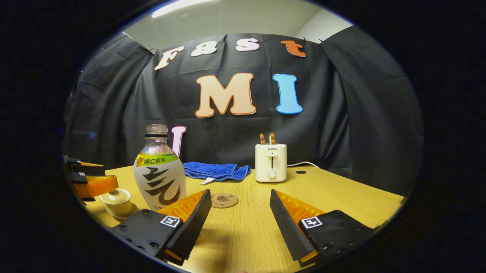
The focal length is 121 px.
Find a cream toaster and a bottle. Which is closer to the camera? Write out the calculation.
Cream toaster: at (270, 162), depth ≈ 35.0 cm
Bottle: at (160, 175), depth ≈ 8.9 cm
Compare the depths: 8.9 < 35.0
Closer: bottle
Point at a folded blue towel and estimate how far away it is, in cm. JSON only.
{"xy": [217, 170], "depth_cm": 46.7}
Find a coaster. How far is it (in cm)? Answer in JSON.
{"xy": [225, 199], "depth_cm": 26.6}
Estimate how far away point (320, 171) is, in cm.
44.0
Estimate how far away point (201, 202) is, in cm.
10.3
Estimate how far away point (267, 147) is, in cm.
35.6
